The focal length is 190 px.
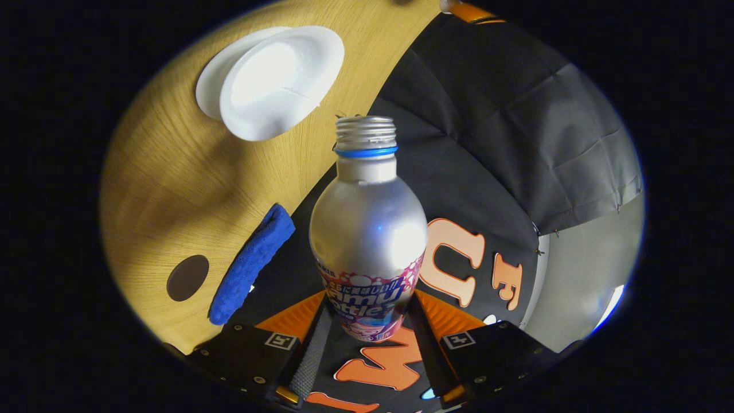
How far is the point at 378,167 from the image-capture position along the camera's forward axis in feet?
0.253

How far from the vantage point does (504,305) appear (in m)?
0.561

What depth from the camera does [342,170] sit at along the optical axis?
0.082 m

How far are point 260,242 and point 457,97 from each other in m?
0.807

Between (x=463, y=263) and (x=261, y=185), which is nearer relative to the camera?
(x=261, y=185)

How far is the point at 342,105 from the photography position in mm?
374

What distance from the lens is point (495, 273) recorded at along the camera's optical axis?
0.591 meters

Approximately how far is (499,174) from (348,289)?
3.187ft

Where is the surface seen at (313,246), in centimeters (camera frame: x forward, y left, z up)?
(9.1, 2.9, -2.1)

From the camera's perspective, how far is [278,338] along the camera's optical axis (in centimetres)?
6.3

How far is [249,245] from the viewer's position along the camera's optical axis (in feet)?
0.997

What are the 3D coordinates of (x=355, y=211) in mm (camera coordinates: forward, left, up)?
(77, 6, 0)

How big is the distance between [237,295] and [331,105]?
1.767 ft

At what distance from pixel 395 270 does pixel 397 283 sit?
1.2 cm

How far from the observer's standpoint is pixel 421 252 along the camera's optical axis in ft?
0.295

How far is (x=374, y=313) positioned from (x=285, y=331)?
5.7 centimetres

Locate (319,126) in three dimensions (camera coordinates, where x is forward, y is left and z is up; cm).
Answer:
(34.6, 10.6, 20.6)

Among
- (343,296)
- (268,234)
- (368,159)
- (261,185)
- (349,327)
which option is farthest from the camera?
(268,234)

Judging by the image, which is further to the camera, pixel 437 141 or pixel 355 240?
pixel 437 141

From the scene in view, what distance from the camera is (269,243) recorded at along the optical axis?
35.5 cm

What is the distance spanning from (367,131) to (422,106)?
763mm

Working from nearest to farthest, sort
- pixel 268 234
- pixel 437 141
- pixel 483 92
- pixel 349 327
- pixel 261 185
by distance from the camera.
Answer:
pixel 349 327 → pixel 261 185 → pixel 268 234 → pixel 483 92 → pixel 437 141

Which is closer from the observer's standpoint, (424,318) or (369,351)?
(424,318)
